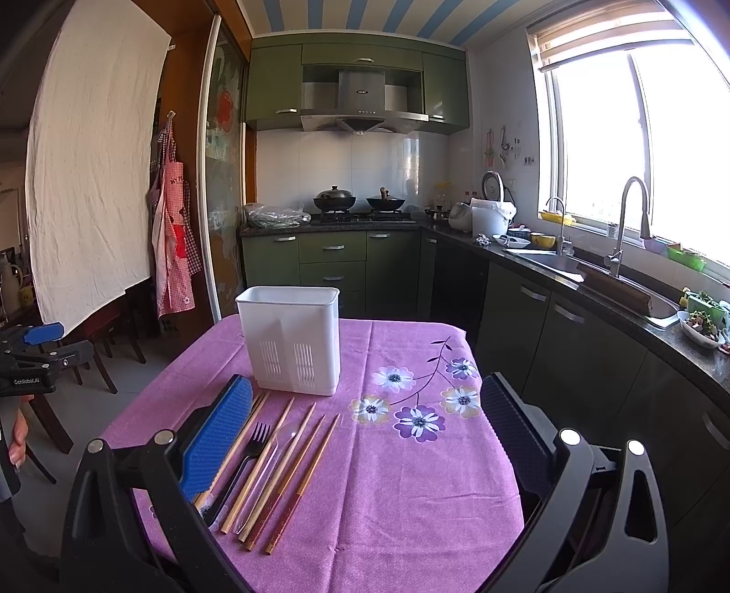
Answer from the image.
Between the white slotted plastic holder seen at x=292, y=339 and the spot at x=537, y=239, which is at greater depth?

the spot at x=537, y=239

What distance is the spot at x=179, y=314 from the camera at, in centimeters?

~135.4 centimeters

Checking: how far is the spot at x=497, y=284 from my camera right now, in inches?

~42.5 inches

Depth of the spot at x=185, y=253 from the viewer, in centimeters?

~119.4 centimeters

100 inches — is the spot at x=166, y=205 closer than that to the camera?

yes

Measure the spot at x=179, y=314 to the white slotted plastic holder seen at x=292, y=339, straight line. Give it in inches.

~53.4 inches

